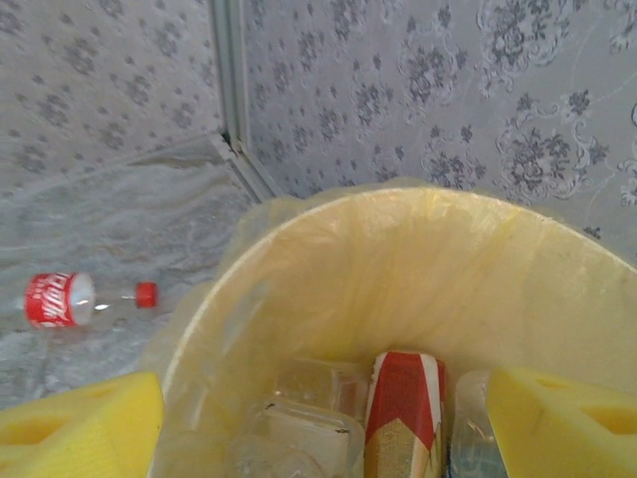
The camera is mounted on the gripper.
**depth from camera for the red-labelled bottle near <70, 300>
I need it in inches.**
Roughly 16.4 in.

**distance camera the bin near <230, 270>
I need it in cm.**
The camera is 18.1 cm from the bin near <230, 270>.

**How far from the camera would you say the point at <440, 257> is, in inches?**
About 10.3 in.

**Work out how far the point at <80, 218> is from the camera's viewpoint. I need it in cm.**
Roughly 55.0 cm from the viewpoint.

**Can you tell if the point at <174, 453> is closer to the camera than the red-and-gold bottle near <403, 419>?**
Yes

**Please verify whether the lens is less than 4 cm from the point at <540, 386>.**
No

